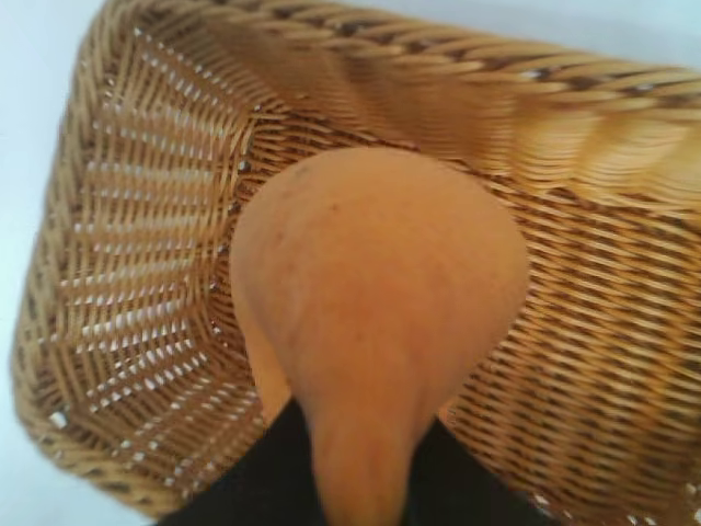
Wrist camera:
In three-dimensional space, how far apart are the spot at pixel (220,415) and the spot at pixel (318,21)? Answer: ~16.5 centimetres
Quick one: depth of the spot at pixel (220,415)? Answer: ~24.5 centimetres
How far does the camera sit from the spot at pixel (641,117)? Answer: ~15.7 centimetres
In this photo, does the spot at pixel (83,436) lie less than 49 centimetres from the point the shot was taken from? Reply YES or NO. Answer: YES
Depth of the spot at pixel (429,442) from the viewer? Answer: ~8.5 centimetres
What depth does the camera see the spot at pixel (318,21) at? Answer: ~18.2 centimetres
Seen from the camera, which is farther off, the spot at pixel (657,423) or the spot at pixel (217,235)? Answer: the spot at pixel (217,235)
